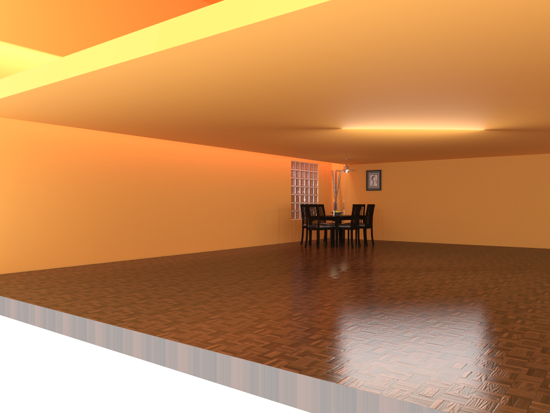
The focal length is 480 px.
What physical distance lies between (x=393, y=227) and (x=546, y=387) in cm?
844

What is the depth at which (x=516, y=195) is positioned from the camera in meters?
8.92

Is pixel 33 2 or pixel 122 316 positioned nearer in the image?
pixel 122 316

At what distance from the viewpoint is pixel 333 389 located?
7.01 feet

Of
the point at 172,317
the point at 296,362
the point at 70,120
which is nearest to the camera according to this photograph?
the point at 296,362

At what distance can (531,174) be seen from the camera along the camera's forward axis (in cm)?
878

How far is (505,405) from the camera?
1897 mm

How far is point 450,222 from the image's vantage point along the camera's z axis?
31.7 ft

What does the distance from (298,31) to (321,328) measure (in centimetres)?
180

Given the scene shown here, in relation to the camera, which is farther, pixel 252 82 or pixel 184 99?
pixel 184 99

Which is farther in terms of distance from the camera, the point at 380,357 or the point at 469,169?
the point at 469,169

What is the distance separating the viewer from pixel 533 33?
8.38 ft

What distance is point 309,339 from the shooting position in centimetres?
283

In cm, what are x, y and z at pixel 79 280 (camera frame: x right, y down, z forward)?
(-204, 77, 496)

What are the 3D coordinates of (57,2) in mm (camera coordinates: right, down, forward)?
(-2721, -2540, 5952)

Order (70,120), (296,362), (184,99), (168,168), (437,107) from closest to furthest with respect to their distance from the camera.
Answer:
(296,362) → (184,99) → (437,107) → (70,120) → (168,168)

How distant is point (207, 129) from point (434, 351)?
4049mm

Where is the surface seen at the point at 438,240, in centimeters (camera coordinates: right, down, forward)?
(337, 70, 981)

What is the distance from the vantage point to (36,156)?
5.75m

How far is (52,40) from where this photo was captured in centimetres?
591

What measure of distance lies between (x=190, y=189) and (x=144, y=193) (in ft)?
3.02

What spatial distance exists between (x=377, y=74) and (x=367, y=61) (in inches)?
13.5

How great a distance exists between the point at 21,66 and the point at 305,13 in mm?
4625
